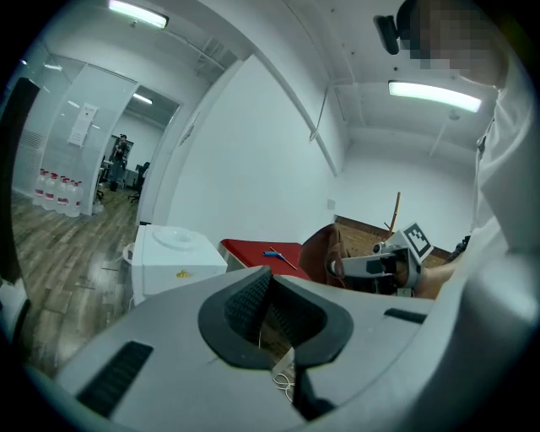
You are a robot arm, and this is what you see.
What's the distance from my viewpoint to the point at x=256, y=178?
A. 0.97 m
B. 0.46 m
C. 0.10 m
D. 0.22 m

A

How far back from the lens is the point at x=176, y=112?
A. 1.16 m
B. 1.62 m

B

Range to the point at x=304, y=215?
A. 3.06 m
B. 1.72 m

B

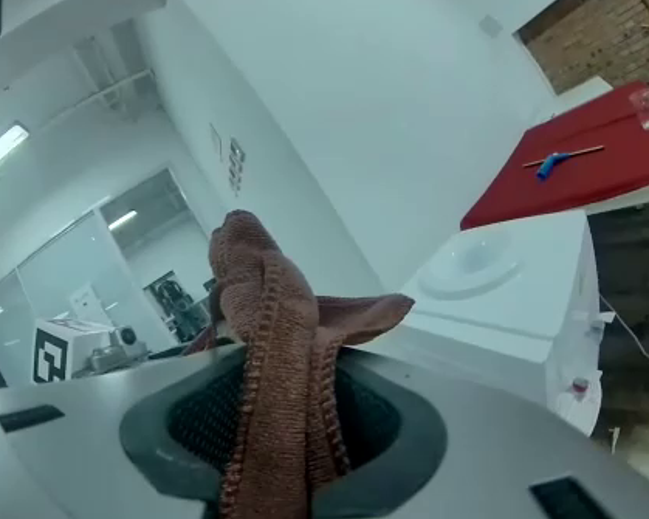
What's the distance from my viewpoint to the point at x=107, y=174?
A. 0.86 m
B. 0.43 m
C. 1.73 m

C

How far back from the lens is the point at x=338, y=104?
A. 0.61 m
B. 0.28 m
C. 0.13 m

A

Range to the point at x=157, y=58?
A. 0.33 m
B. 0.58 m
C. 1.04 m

C

